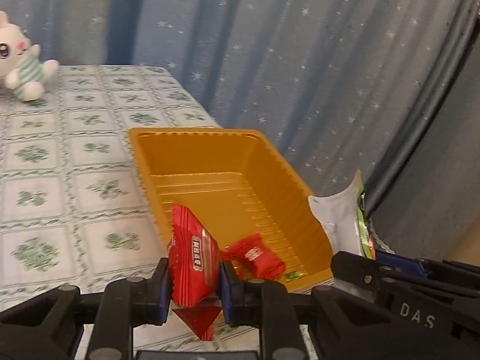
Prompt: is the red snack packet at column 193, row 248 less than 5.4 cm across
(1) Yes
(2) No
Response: 1

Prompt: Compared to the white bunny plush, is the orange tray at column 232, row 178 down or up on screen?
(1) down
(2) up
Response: 1

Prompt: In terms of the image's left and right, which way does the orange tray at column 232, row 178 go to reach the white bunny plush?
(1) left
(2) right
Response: 1

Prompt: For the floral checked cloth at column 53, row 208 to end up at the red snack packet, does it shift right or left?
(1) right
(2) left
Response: 1

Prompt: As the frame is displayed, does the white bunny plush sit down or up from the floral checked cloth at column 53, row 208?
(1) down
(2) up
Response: 2

